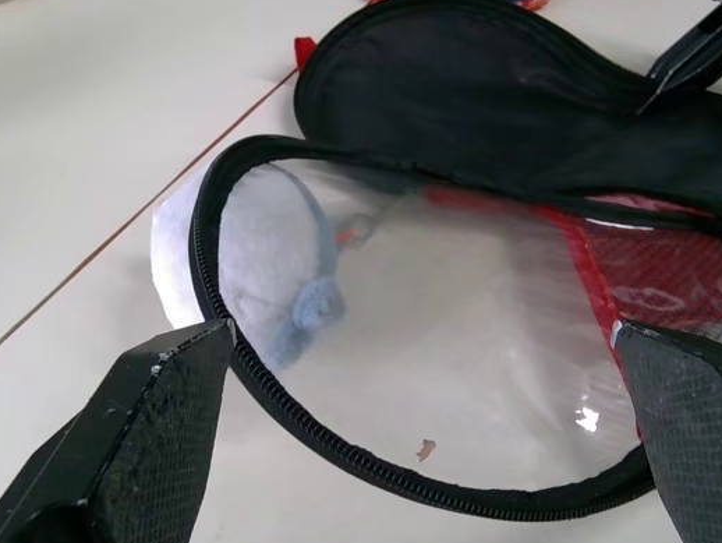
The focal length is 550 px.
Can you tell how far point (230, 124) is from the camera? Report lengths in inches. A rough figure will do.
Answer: It's roughly 12 in from the lens.
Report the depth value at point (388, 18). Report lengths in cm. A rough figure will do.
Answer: It's 34 cm away.
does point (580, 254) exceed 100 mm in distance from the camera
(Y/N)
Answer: Y
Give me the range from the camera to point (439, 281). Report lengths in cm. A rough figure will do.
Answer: 25 cm.
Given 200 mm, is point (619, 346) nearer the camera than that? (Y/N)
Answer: Y
